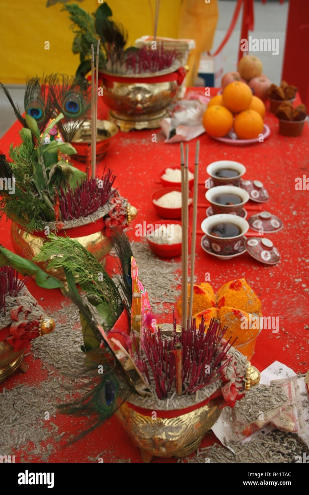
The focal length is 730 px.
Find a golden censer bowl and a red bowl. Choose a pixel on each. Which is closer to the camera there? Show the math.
Golden censer bowl: at (173, 425), depth ≈ 103.4 cm
Red bowl: at (165, 247), depth ≈ 144.2 cm
Compare the depths: 103.4 < 144.2
Closer: golden censer bowl
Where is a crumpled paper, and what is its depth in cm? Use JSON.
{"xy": [185, 119], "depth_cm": 195.0}
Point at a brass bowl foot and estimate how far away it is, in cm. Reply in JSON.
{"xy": [137, 120], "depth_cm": 197.2}
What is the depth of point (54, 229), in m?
1.311
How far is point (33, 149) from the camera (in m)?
1.353
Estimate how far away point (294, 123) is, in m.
1.910
